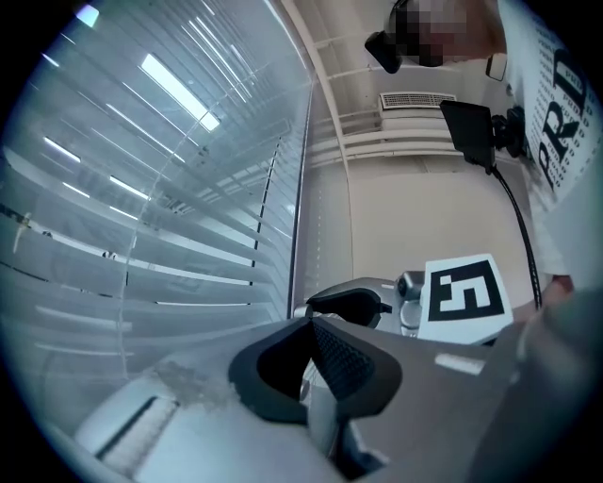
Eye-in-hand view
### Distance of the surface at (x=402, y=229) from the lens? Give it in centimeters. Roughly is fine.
139

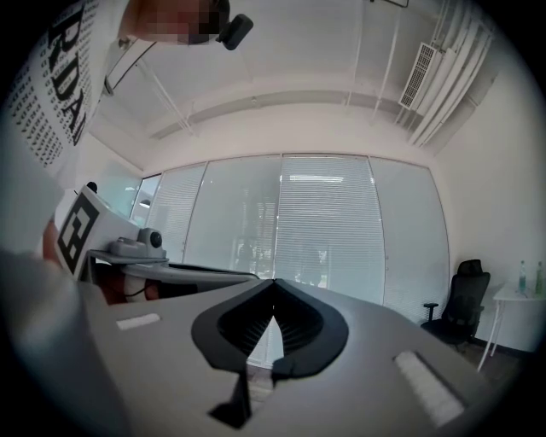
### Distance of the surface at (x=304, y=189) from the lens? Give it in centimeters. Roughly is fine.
137

